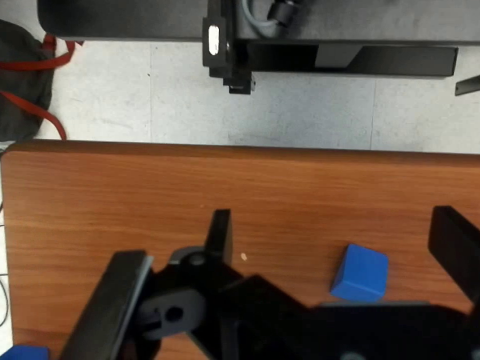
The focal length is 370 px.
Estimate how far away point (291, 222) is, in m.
0.266
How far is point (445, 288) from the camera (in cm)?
26.2
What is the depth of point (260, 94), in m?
0.997
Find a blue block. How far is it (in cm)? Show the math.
Location: (363, 270)
Edge pixels: (338, 268), (386, 284)
Apparent size = sqrt((386 - 338)^2 + (284 - 268)^2) = 51 px
Physical size: about 3.3 cm
Distance = focal length * physical size / apparent size = 370 * 3.3 / 51 = 23.9 cm
